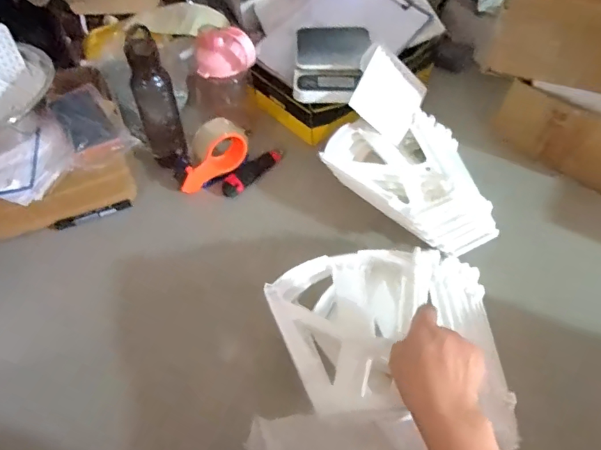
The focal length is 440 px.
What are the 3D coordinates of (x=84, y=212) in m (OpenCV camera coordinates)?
(-0.391, -0.022, 0.780)

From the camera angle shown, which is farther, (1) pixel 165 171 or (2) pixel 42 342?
(1) pixel 165 171

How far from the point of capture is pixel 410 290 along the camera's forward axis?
59.8cm

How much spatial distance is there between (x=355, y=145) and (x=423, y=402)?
491 millimetres

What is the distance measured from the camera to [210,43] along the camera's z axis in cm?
78.8

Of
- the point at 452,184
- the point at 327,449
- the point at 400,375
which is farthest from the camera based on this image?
the point at 452,184

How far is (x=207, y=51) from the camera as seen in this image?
79.6cm

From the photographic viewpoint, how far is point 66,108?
0.713m

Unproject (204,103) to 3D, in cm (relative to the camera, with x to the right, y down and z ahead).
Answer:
(-19.5, -24.2, 90.4)

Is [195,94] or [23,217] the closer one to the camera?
[23,217]

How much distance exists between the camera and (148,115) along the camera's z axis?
2.523 ft

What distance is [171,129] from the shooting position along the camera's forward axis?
80.6cm

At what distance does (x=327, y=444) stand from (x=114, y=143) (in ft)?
1.727

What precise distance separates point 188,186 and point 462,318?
1.640ft

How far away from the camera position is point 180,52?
96.3 centimetres

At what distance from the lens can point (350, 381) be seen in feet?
1.577

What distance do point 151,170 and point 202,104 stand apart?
178mm

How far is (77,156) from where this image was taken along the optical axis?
669 mm

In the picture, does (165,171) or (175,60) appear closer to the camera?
(165,171)

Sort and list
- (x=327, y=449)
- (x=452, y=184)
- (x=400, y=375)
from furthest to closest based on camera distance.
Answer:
(x=452, y=184) > (x=327, y=449) > (x=400, y=375)

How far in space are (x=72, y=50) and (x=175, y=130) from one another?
415 millimetres

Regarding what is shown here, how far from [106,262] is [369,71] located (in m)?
0.549

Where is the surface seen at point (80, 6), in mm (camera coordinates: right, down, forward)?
(-465, -457, 943)
